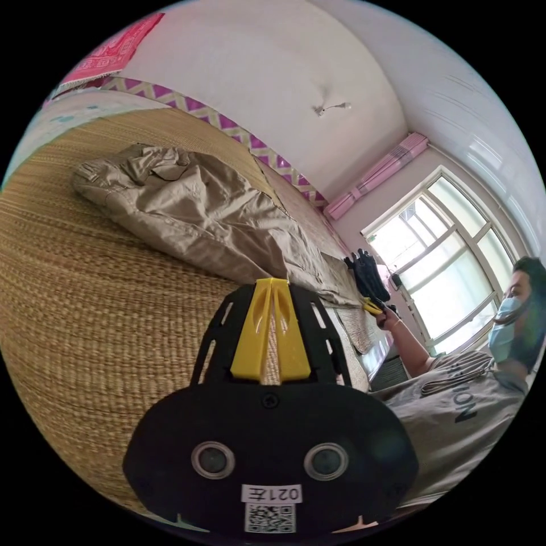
Which is farther from the spot the photo was taken from, the point at 401,292 or the point at 151,248? Answer: the point at 401,292
i need the depth for the point at 348,234 Answer: roughly 2.49 m
For this image, determine the depth of the point at 397,374. Answer: roughly 1.52 m
Does the point at 167,310 or the point at 344,205 sit farther from the camera? Answer: the point at 344,205
What distance separates the point at 153,264 from the camera? Answer: roughly 0.23 m
Measure the straight-line distance from the point at 153,264 to the point at 397,374. Answer: roughly 2.60 m
